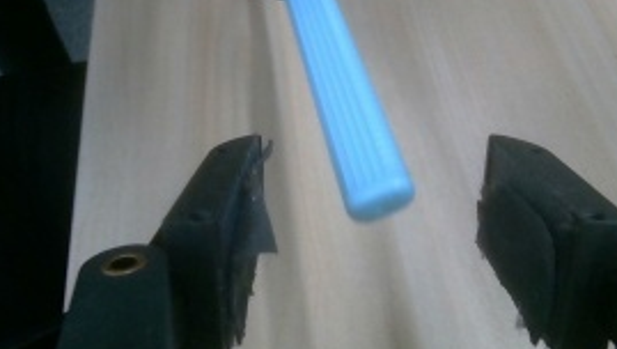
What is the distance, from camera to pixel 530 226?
2.97 inches

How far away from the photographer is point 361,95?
0.102 m

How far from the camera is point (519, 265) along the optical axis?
80 mm

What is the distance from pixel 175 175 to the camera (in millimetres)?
182

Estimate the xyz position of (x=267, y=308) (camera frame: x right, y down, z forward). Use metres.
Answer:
(-0.013, 0.041, 0.159)

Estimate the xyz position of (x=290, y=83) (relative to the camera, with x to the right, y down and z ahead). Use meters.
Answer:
(-0.007, -0.036, 0.195)

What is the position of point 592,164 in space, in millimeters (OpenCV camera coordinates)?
(98, -4, 168)

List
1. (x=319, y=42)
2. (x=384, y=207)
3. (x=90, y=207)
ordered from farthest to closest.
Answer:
(x=90, y=207) > (x=319, y=42) > (x=384, y=207)

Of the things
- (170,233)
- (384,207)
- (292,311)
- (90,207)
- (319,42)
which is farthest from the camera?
(90,207)

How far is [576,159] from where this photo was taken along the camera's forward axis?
0.555 ft

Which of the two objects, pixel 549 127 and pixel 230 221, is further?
pixel 549 127

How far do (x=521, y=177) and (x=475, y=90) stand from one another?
0.375ft

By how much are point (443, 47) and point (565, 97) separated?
50mm

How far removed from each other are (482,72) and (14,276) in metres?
0.192

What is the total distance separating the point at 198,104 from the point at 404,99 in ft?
0.261

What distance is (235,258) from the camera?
0.077m

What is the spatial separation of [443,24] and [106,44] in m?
0.143

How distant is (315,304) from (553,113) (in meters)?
0.109

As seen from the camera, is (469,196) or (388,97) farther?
(388,97)

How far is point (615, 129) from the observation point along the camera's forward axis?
0.565 ft

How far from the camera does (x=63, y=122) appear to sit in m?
0.220

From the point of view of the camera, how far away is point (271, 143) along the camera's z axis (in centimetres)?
18.3

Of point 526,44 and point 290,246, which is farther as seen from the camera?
point 526,44
